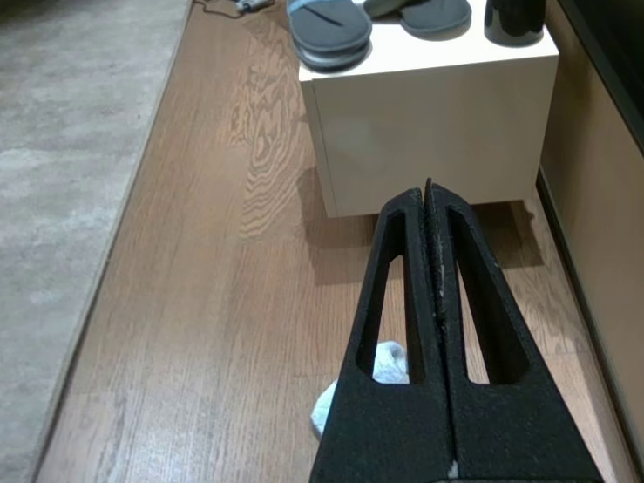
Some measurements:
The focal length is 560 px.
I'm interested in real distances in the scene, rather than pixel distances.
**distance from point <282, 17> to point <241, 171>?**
0.685 m.

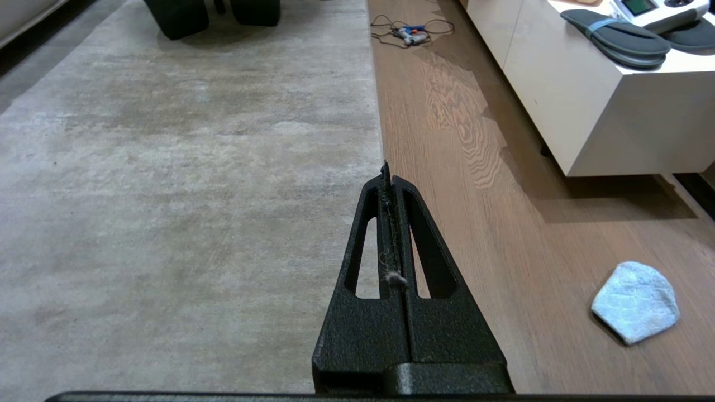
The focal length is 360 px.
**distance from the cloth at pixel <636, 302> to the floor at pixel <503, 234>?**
0.315 m.

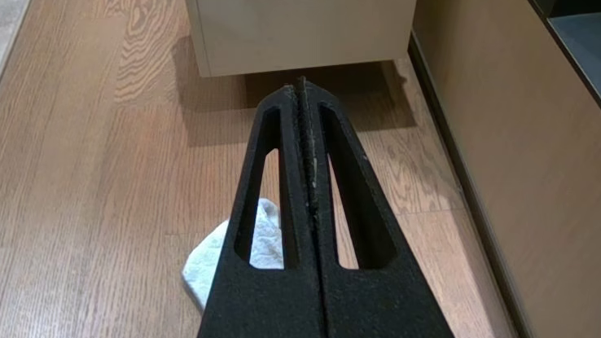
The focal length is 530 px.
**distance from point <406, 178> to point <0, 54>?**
0.927 m.

